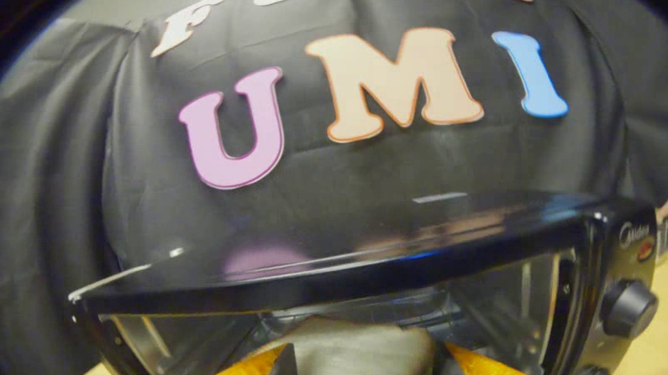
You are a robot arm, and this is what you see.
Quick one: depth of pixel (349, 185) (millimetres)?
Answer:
Approx. 577 millimetres
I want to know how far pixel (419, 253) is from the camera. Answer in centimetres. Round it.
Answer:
Approx. 8 centimetres
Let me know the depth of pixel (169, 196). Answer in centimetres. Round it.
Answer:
Approx. 64 centimetres
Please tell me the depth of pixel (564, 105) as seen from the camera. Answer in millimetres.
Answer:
Approx. 493 millimetres
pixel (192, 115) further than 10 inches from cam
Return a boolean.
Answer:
True
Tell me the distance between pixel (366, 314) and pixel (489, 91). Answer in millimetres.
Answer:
Approx. 594 millimetres
